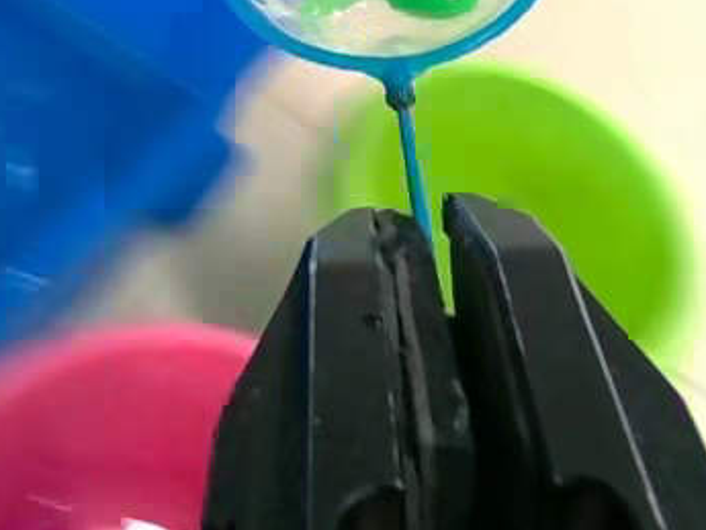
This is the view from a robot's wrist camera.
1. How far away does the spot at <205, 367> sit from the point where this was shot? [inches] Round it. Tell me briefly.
That's 7 inches.
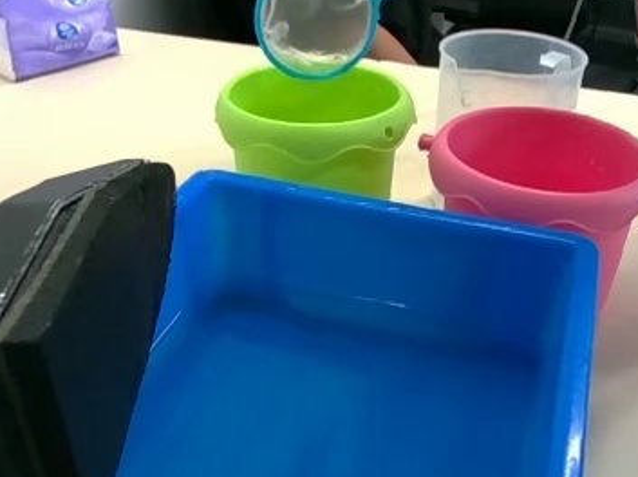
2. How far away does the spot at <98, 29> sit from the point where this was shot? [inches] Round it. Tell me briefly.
That's 29 inches.
